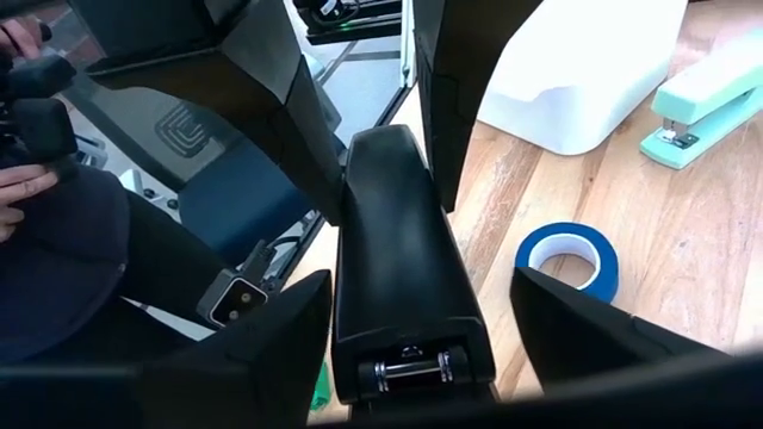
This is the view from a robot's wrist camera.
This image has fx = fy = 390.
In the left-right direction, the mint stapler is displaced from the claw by 18cm right.
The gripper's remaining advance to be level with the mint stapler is 14cm.
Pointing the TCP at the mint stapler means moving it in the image up.
